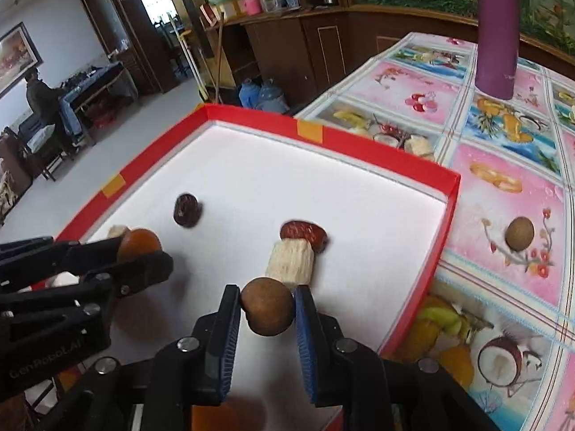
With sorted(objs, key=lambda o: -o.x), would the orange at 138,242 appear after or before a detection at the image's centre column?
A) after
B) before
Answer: A) after
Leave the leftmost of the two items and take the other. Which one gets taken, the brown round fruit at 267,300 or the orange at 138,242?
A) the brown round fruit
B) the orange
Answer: A) the brown round fruit
